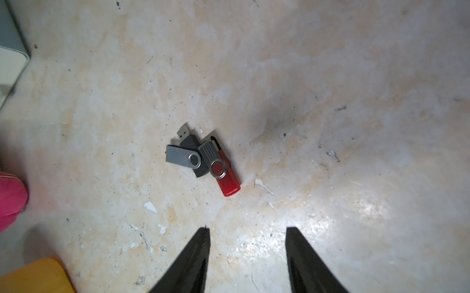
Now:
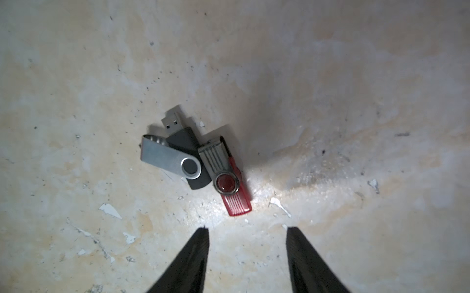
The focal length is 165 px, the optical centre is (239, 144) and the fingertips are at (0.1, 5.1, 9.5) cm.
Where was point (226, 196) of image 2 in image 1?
[220, 180]
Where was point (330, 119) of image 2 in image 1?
[283, 109]
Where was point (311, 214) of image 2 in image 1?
[289, 189]
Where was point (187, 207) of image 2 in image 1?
[198, 196]
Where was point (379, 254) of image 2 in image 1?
[361, 222]
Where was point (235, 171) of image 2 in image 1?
[224, 160]
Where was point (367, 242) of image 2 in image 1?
[345, 210]
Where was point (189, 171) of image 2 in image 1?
[193, 163]
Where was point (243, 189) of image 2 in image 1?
[233, 175]
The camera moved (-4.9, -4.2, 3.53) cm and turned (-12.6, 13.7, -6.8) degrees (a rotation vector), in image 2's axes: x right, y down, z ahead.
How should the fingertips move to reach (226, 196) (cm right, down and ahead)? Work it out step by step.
In image 1: (220, 180)
Lens distortion: small
Without the rotation = (220, 180) rotated by (12.6, -13.7, 6.8) degrees = (177, 139)
Disparity in y = 139 - 196 = -57 px
Pixels from centre = 139 - 144 = -5 px
Depth = (focal length * move down - pixels from centre * move ahead) / disparity = (165 * (-4.2) - (-5) * 3.53) / (-57) = (-693 - (-17.65)) / (-57) = -675.35 / (-57) = 11.8 cm
Right of the camera: about -0.9 cm
Down from the camera: about 3.5 cm
Offset = (right, down, depth) - fingertips = (-0.9, 3.5, 11.8) - (0.1, 5.1, 9.5) = (-1.0, -1.6, 2.3) cm
Is that point where the fingertips would close? no
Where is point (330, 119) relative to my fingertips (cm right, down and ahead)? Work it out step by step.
In image 1: (283, 109)
Lens distortion: small
Without the rotation = (283, 109) rotated by (12.6, -13.7, 6.8) degrees = (250, 74)
Disparity in x = 250 - 330 = -80 px
Pixels from centre = 250 - 239 = 11 px
Depth = (focal length * move right - pixels from centre * move ahead) / disparity = (165 * (-4.9) - 11 * 3.53) / (-80) = (-808.5 - 38.83) / (-80) = -847.33 / (-80) = 10.6 cm
Right of the camera = (x - centre x) * depth / focal length = (330 - 239) * 10.6 / 165 = 5.8 cm
Down from the camera = (y - centre y) * depth / focal length = (119 - 144) * 10.6 / 165 = -1.6 cm
Offset = (right, down, depth) - fingertips = (5.8, -1.6, 10.6) - (0.1, 5.1, 9.5) = (5.7, -6.7, 1.1) cm
Is that point where the fingertips would close? no
